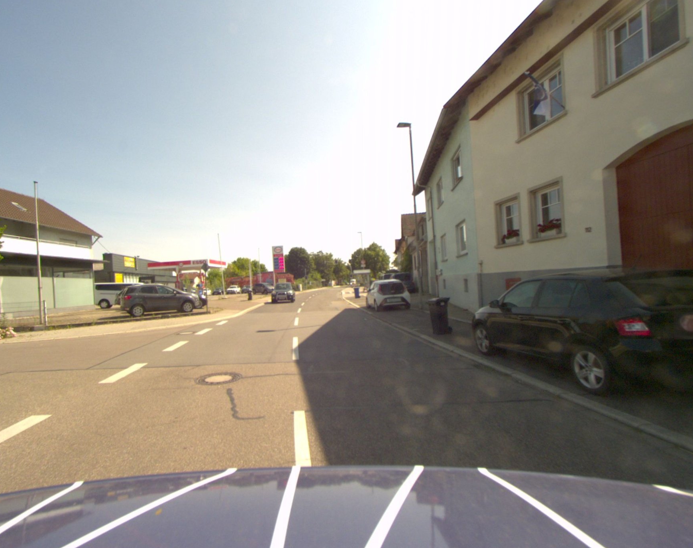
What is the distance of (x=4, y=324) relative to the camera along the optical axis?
13.8 m

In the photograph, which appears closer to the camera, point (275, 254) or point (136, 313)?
point (136, 313)

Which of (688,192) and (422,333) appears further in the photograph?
(422,333)

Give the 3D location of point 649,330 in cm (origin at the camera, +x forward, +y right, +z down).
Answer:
(435, 315, 61)

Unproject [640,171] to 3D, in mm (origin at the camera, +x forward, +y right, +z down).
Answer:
(7915, 5493, -1933)

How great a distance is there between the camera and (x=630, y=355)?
426 centimetres

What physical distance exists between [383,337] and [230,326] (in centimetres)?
695

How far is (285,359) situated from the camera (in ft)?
26.1

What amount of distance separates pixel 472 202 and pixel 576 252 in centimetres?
475

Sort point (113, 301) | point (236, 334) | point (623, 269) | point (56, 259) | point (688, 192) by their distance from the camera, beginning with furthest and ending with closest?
point (113, 301) > point (56, 259) > point (236, 334) > point (623, 269) > point (688, 192)

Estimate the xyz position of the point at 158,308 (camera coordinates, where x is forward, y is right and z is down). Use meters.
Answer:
(17.45, -9.83, 1.76)

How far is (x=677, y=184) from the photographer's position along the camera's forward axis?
731cm

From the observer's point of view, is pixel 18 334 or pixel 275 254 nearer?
pixel 18 334

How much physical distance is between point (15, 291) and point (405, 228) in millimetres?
38555

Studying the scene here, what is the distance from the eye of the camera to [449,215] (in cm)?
1776

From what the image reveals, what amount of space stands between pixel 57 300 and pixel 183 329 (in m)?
13.7

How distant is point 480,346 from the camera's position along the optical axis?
7275 millimetres

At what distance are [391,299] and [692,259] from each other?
10.9 m

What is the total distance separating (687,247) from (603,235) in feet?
4.42

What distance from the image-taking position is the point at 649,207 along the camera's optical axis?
25.6 feet

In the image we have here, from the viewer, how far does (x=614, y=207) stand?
830cm

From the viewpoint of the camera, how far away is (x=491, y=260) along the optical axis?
12.3 meters

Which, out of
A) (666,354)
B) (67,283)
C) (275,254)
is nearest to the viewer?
(666,354)
